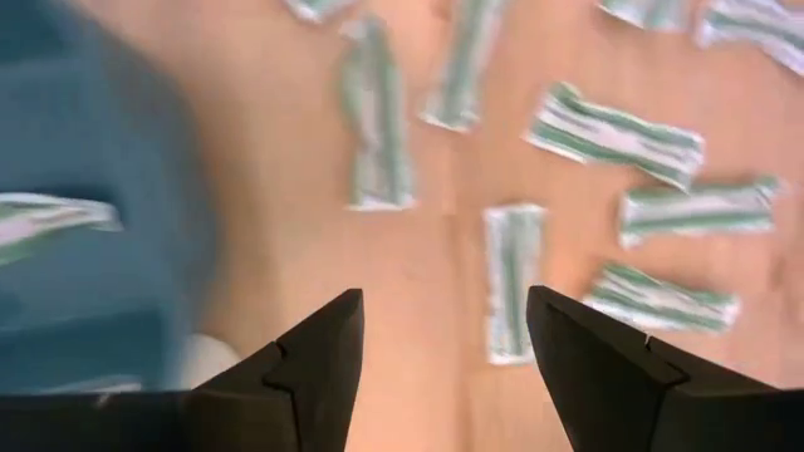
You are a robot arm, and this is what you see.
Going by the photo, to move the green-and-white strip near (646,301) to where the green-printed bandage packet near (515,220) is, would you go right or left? left
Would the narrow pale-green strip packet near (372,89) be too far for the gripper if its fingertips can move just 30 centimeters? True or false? false
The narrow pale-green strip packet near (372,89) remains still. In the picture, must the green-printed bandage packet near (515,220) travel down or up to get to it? up
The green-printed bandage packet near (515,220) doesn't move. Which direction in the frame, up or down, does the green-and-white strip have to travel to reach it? up
